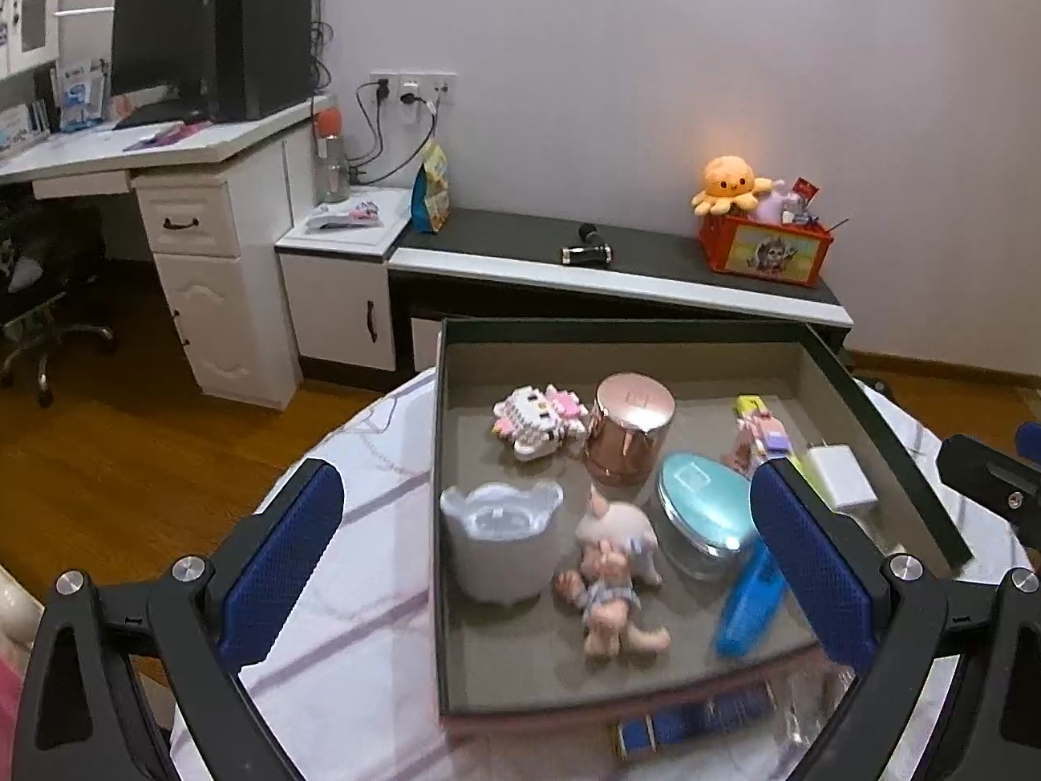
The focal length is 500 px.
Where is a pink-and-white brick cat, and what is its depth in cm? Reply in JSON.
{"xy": [540, 421], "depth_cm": 28.4}
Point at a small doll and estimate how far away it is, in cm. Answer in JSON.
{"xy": [614, 567], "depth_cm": 19.7}
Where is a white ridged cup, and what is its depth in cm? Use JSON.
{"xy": [502, 538], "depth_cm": 19.6}
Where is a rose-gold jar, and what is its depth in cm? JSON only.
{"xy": [629, 429], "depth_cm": 25.5}
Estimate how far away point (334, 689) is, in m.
0.16
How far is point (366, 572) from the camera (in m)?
0.22
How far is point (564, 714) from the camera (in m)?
0.14
